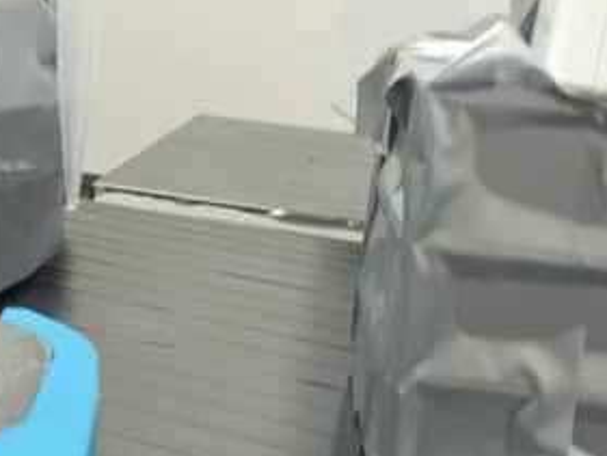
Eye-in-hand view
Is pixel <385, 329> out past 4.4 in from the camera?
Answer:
yes
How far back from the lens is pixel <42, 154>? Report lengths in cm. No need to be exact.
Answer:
35 cm, roughly.
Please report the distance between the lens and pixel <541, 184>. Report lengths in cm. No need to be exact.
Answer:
It's 23 cm away.
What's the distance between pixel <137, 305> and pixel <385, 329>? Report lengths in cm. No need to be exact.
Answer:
The distance is about 14 cm.
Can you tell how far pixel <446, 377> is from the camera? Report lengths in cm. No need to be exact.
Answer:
25 cm from the camera.
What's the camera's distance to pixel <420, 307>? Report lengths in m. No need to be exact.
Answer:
I'd say 0.24 m.
